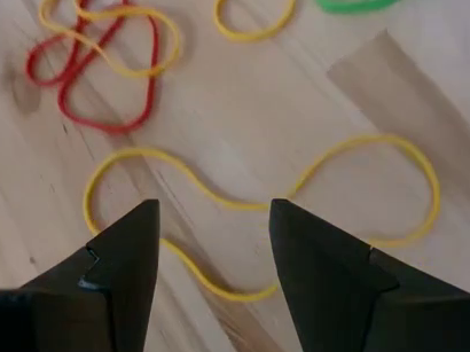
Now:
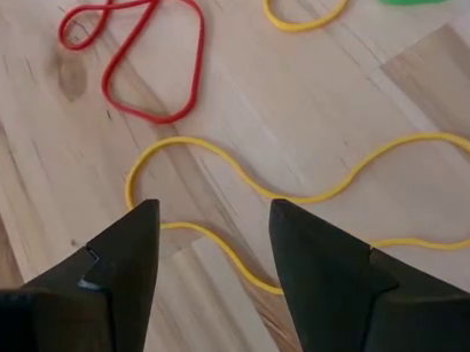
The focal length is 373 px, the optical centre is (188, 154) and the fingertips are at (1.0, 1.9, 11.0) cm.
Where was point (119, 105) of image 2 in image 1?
[75, 119]
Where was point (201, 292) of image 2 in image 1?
[161, 303]
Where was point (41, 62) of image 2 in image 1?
out of view
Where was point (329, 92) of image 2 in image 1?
[279, 99]
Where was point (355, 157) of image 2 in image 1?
[306, 162]
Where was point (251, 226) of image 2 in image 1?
[208, 235]
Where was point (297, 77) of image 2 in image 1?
[248, 85]
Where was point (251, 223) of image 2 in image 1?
[208, 232]
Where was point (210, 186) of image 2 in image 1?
[167, 196]
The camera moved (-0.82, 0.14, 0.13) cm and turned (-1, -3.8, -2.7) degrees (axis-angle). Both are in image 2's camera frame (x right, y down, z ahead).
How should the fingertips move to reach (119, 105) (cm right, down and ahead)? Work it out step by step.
Match in image 1: (75, 119)
Lens distortion: small
Corrected for the turn = (75, 119) rotated by (1, 3.8, 2.7) degrees = (103, 108)
Disparity in x = 103 - 119 = -16 px
Pixels from centre = 103 - 188 = -85 px
Depth = (focal length * move right - pixels from centre * move ahead) / disparity = (373 * (-0.82) - (-85) * 0.13) / (-16) = (-305.86 - (-11.05)) / (-16) = -294.81 / (-16) = 18.4 cm
Right of the camera = (x - centre x) * depth / focal length = (119 - 188) * 18.4 / 373 = -3.4 cm
Down from the camera = (y - centre y) * depth / focal length = (105 - 154) * 18.4 / 373 = -2.4 cm
From the fingertips = (right, down, depth) - fingertips = (-3.4, -2.4, 18.4) - (1.0, 1.9, 11.0) = (-4.4, -4.3, 7.4) cm
Between the fingers? no
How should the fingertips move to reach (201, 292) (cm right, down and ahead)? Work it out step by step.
Match in image 1: (161, 303)
Lens distortion: small
Corrected for the turn = (161, 303) rotated by (1, 3.8, 2.7) degrees = (179, 294)
Disparity in x = 179 - 201 = -22 px
Pixels from centre = 179 - 188 = -9 px
Depth = (focal length * move right - pixels from centre * move ahead) / disparity = (373 * (-0.82) - (-9) * 0.13) / (-22) = (-305.86 - (-1.17)) / (-22) = -304.69 / (-22) = 13.8 cm
Right of the camera = (x - centre x) * depth / focal length = (201 - 188) * 13.8 / 373 = 0.5 cm
Down from the camera = (y - centre y) * depth / focal length = (292 - 154) * 13.8 / 373 = 5.1 cm
From the fingertips = (right, down, depth) - fingertips = (0.5, 5.1, 13.8) - (1.0, 1.9, 11.0) = (-0.5, 3.2, 2.8) cm
Between the fingers? no
